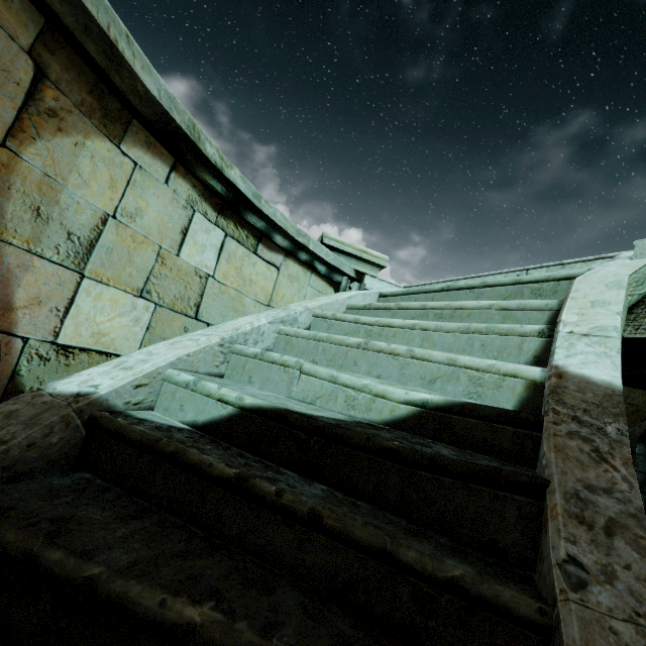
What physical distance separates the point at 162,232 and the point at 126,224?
26cm

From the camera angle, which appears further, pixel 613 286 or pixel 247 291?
pixel 247 291

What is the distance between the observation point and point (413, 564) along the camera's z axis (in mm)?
1056

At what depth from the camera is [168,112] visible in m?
2.05

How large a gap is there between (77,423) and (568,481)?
2.11m

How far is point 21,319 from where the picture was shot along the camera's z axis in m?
1.65

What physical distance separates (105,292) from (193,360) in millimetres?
677

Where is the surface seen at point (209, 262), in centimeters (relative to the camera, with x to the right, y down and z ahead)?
(-96, -51, 273)

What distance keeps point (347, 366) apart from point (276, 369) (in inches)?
20.5

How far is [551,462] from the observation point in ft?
3.99

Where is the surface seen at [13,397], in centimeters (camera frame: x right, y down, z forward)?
(-161, 39, 168)

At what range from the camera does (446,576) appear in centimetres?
102

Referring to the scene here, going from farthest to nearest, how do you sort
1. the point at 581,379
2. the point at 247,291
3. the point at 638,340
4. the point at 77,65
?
the point at 247,291, the point at 638,340, the point at 77,65, the point at 581,379

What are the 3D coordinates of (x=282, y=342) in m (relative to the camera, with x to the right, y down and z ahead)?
(-0.36, 0.17, 2.82)

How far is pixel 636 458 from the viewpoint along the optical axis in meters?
4.58

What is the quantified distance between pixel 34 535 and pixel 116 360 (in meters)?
1.07

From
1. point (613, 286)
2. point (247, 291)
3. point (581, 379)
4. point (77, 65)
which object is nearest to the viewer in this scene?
point (581, 379)

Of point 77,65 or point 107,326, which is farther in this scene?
point 107,326

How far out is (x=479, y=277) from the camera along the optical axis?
331cm

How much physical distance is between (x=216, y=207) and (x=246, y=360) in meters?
1.34

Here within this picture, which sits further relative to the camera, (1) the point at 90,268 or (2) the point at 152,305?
(2) the point at 152,305

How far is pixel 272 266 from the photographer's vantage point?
132 inches

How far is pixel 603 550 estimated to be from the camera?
3.25 feet
